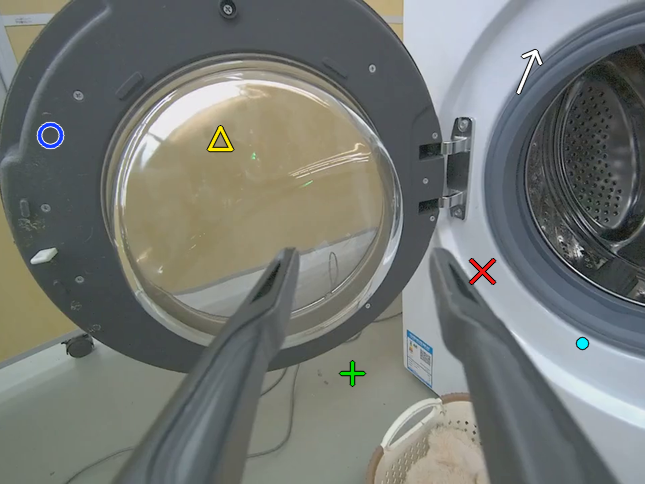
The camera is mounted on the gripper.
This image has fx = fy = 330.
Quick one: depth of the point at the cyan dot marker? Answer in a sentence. I'd estimate 0.358 metres.
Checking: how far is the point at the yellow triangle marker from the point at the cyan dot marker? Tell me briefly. Roughly 0.464 metres in a straight line.
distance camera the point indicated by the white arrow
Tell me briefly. Around 0.312 metres.
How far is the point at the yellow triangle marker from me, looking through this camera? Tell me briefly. Depth: 0.310 metres.
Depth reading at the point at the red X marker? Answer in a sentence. It's 0.458 metres away.
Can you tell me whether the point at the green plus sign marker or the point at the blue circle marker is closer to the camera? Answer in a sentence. The point at the blue circle marker is in front.
